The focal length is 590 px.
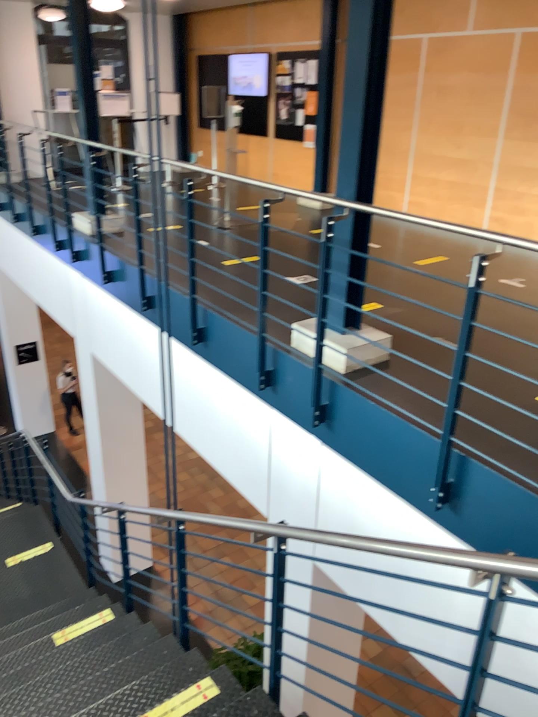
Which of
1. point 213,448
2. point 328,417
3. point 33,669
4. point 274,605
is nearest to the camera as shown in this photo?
point 274,605

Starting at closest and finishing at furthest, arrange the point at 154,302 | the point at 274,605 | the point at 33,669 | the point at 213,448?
the point at 274,605 < the point at 154,302 < the point at 33,669 < the point at 213,448

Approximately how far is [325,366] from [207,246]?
1227 millimetres

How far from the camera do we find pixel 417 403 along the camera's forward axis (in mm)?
3080

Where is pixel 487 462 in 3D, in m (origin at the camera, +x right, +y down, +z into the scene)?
(0.95, 0.48, 2.55)

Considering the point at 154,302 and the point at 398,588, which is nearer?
the point at 154,302

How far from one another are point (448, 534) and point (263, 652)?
102cm

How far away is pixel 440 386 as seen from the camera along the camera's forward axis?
322 centimetres

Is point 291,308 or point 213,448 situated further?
point 213,448

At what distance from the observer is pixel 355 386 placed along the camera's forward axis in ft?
10.6

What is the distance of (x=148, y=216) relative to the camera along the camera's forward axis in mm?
2672

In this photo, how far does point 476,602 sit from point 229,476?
2271 millimetres

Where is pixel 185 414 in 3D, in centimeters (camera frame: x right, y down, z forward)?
(-66, 51, 470)

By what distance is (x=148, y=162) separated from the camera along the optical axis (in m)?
2.58

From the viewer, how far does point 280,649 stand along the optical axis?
253 cm

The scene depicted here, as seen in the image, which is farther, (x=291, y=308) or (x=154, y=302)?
(x=291, y=308)

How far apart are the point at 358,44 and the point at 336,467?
230 cm

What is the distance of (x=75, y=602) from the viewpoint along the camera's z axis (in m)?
4.51

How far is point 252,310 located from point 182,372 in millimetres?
1240

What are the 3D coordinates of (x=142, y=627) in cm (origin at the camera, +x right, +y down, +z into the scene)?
(-76, 169, 361)

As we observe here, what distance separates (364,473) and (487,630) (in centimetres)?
164

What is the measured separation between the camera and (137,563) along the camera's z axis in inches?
151

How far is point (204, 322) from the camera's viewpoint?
4328mm
